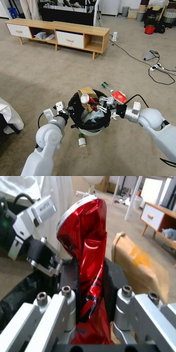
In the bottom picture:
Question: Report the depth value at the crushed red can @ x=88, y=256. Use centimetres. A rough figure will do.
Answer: Looks like 10 centimetres.

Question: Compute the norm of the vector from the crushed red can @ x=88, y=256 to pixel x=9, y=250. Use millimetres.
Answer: Approximately 150 millimetres.

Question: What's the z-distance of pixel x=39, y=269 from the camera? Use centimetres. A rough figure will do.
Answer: Somewhere near 21 centimetres.

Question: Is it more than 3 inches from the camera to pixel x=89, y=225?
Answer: yes

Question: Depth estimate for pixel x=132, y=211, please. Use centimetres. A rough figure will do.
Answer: Maybe 349 centimetres.

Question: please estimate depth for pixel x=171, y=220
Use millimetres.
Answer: Close to 1687 millimetres.

